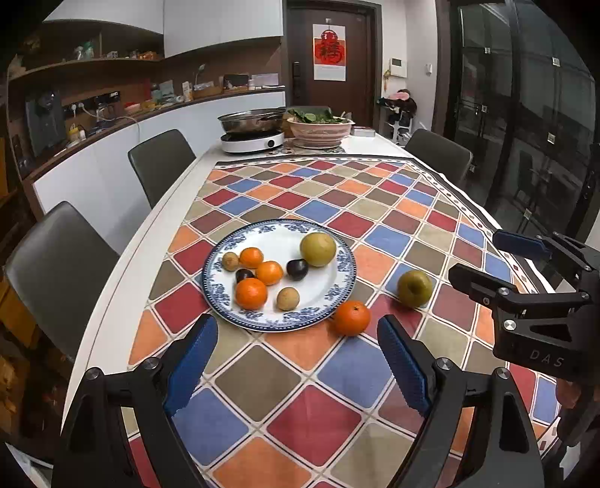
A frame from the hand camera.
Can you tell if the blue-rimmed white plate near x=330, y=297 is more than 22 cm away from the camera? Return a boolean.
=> True
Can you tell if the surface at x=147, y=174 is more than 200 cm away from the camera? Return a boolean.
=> False
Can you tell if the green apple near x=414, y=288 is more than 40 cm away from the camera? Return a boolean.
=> False
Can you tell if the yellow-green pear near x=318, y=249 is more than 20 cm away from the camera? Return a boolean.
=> True
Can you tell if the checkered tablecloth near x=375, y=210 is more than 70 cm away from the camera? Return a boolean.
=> False
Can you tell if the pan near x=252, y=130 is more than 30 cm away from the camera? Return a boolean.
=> True
